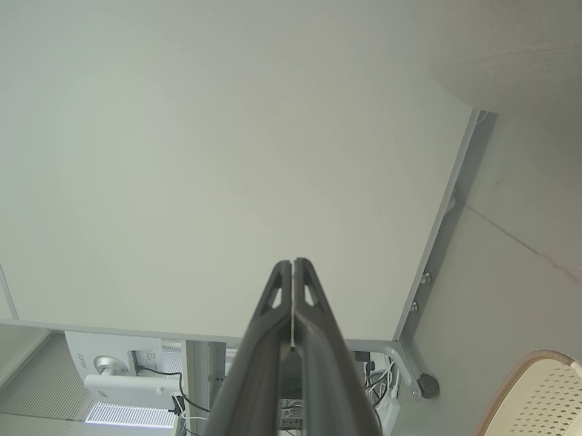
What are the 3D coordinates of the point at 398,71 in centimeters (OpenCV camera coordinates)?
(19.9, -27.5, 55.4)

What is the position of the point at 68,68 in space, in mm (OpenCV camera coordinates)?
(-407, -273, 526)

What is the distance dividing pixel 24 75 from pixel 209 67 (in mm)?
345

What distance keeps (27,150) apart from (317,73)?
60.0cm

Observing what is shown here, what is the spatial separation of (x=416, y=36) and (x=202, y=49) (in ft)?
1.26

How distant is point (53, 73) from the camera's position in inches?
20.79

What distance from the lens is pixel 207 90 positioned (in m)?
0.56

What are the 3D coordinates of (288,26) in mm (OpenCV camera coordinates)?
(-4, -334, 514)

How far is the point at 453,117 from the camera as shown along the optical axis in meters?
0.59

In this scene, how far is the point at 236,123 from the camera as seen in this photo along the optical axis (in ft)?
1.91

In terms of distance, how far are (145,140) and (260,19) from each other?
0.31 m

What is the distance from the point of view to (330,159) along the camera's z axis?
24.37 inches

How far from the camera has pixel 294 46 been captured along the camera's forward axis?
0.53 meters

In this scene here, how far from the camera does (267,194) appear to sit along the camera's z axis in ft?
2.13

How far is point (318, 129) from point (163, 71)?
308 millimetres

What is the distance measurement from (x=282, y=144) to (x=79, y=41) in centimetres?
40.3

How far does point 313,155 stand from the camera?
2.017 ft

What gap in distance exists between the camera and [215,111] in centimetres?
57.2
